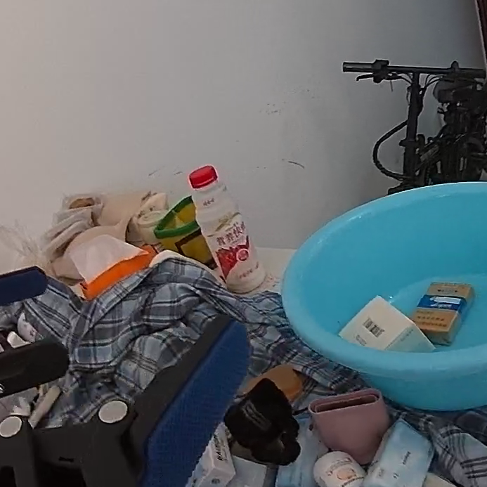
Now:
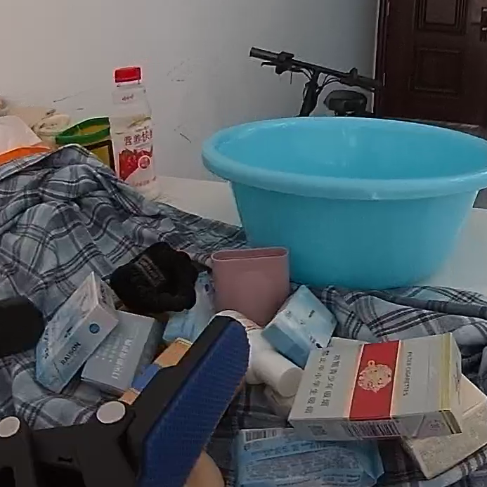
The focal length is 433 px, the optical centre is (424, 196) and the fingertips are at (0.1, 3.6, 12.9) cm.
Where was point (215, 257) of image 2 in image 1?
[313, 406]
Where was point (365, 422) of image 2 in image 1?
out of view
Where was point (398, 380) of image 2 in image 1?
out of view
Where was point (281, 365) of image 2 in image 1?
out of view
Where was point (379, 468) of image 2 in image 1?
out of view
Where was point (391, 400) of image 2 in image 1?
out of view
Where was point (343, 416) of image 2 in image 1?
out of view
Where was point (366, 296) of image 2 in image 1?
[459, 433]
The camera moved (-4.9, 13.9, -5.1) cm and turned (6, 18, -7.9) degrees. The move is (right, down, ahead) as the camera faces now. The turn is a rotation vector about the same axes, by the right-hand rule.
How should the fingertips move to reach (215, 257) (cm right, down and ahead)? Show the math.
In image 1: (313, 406)
Lens distortion: too large to triangulate
Depth by eye ≈ 31.2 cm
Right of the camera ≈ -16.6 cm
Down from the camera ≈ 4.8 cm
From the fingertips = (right, down, depth) − fingertips = (-16.6, 4.8, 31.2) − (0.1, 3.6, 12.9) = (-16.7, 1.2, 18.3) cm
If I closed now, would that point be between the fingertips? no
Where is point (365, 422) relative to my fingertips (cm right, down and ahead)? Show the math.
In image 1: out of view, so can't triangulate
Depth by eye ≈ 19.3 cm
Right of the camera ≈ -3.0 cm
Down from the camera ≈ 11.3 cm
From the fingertips = (right, down, depth) − fingertips = (-3.0, 11.3, 19.3) − (0.1, 3.6, 12.9) = (-3.1, 7.7, 6.4) cm
If I closed now, would that point be between the fingertips? no
